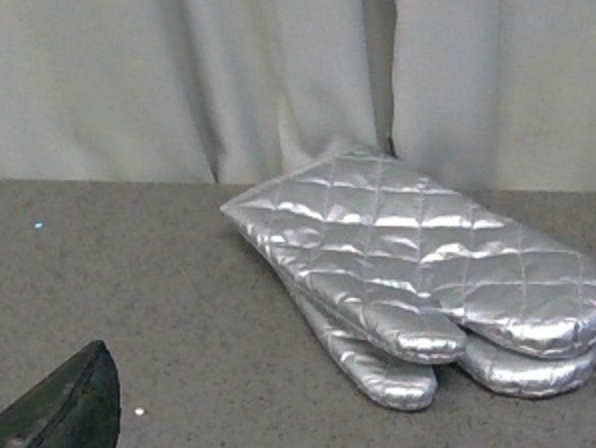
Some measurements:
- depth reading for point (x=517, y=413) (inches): 18.4
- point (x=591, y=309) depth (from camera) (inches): 18.4
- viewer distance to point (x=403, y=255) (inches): 21.9
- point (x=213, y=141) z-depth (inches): 27.2
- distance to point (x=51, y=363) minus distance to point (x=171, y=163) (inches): -6.9
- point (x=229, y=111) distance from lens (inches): 26.2
